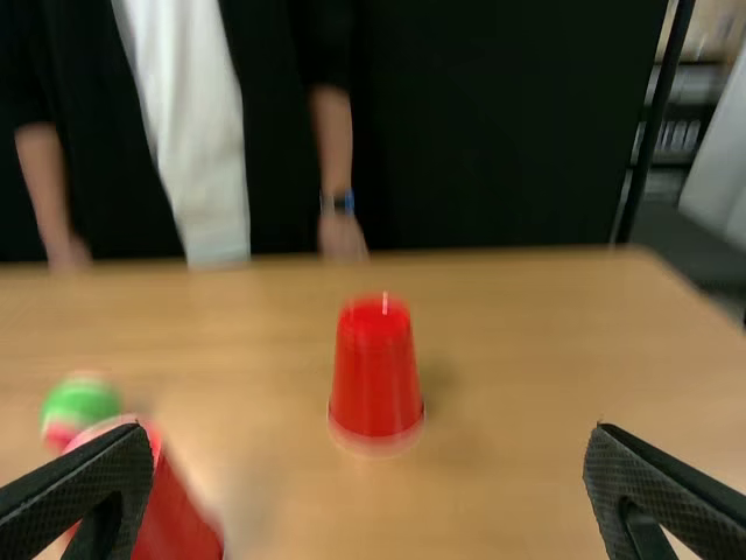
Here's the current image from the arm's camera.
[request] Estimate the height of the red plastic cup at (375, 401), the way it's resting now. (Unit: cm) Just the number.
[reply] 11.4
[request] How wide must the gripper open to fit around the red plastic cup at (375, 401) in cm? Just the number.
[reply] 7.2
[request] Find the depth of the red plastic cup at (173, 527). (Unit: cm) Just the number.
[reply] 28.0
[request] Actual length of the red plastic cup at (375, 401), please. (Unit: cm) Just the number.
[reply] 13.7
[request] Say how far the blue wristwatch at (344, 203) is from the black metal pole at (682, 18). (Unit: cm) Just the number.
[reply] 87.0
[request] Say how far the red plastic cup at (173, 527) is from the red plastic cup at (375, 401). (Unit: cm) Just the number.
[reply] 18.0
